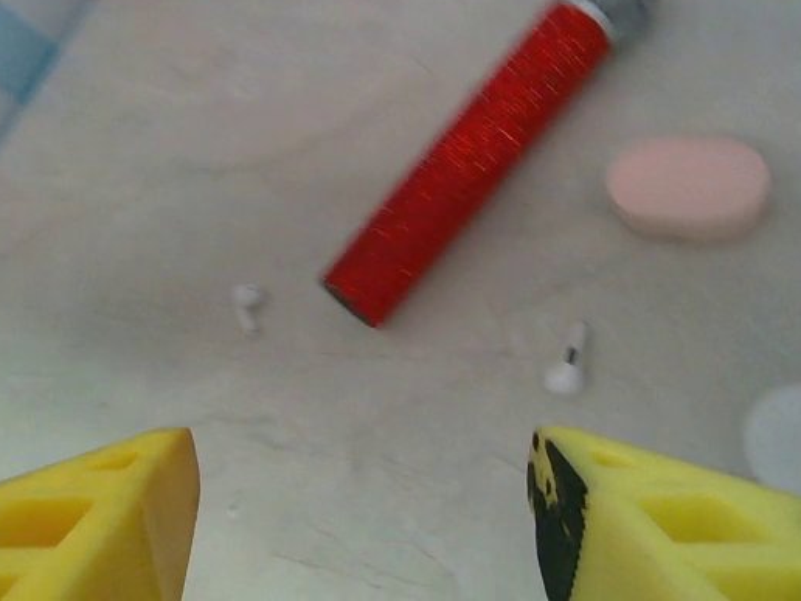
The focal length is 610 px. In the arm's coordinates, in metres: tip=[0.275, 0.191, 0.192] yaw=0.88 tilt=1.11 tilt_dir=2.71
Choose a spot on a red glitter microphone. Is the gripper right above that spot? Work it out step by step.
Red glitter microphone: pixel (601, 6)
Where the gripper would land: (586, 562)
Offset right in the picture ≈ 0.065 m
Offset up in the picture ≈ 0.229 m
Picture right, in the arm's axes = (cos(yaw), sin(yaw)) = (cos(0.88), sin(0.88)) = (0.637, 0.771)
Picture up, in the arm's axes = (-sin(yaw), cos(yaw)) = (-0.771, 0.637)
Move = offset right * picture right + offset up * picture up = 0.065 * (0.637, 0.771) + 0.229 * (-0.771, 0.637) = (-0.135, 0.196) m
Target = tip + move = (0.275, 0.191) + (-0.135, 0.196) = (0.140, 0.387) m
Length of the move = sqrt((-0.135)^2 + 0.196^2) = 0.238 m
Lined up (within 0.02 m)? 0.238 >= 0.02, so no
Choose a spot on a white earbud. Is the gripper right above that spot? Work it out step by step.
White earbud: pixel (250, 297)
Where the gripper would land: (586, 562)
Offset right in the picture ≈ -0.161 m
Offset up in the picture ≈ 0.148 m
Picture right, in the arm's axes = (cos(yaw), sin(yaw)) = (cos(0.88), sin(0.88)) = (0.637, 0.771)
Picture up, in the arm's axes = (-sin(yaw), cos(yaw)) = (-0.771, 0.637)
Move = offset right * picture right + offset up * picture up = -0.161 * (0.637, 0.771) + 0.148 * (-0.771, 0.637) = (-0.217, -0.030) m
Target = tip + move = (0.275, 0.191) + (-0.217, -0.030) = (0.058, 0.161) m
Length of the move = sqrt((-0.217)^2 + (-0.030)^2) = 0.219 m
Lined up (within 0.02 m)? 0.219 >= 0.02, so no
